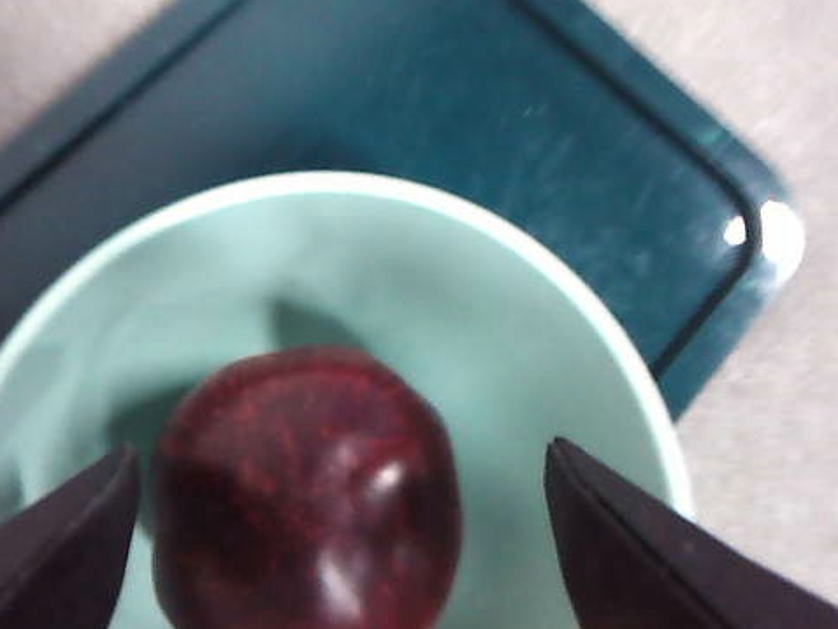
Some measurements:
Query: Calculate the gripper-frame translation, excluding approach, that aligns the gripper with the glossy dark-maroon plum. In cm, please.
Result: left by 0.7 / down by 1.1
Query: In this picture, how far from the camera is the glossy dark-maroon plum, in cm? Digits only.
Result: 12.9
